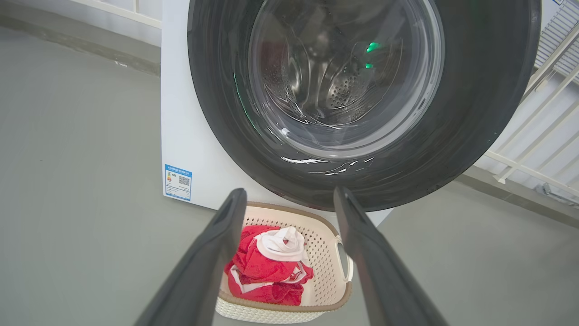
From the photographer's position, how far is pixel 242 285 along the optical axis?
17.25 inches

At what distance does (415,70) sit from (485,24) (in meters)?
0.110

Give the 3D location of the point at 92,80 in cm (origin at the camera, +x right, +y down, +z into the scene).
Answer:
(-84.7, -32.5, 90.6)

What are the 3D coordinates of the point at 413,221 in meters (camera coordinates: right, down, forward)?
(0.512, 0.269, 0.907)

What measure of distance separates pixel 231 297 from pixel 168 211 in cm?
34.7

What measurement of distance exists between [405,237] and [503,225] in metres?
0.750

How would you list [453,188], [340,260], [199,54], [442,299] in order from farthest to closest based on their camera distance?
[453,188], [442,299], [340,260], [199,54]

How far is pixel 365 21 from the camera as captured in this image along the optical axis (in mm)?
359

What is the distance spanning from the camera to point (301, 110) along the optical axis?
1.542ft

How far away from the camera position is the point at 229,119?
1.359ft

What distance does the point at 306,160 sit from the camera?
18.34 inches

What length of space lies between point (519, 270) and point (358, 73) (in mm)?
1152

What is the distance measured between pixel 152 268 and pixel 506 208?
1.777 metres

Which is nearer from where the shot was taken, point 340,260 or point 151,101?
point 340,260

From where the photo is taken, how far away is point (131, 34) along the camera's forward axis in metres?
1.090

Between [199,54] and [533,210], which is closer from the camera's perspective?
[199,54]

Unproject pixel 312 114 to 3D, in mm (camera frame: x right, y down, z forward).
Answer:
(49, -90, 472)

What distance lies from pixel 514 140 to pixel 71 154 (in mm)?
2201

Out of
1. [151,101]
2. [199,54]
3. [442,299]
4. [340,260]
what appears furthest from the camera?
[151,101]

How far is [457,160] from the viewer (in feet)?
1.115

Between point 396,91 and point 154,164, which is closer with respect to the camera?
point 396,91

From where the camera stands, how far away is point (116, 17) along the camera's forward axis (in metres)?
1.049

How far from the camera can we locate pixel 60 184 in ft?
1.776
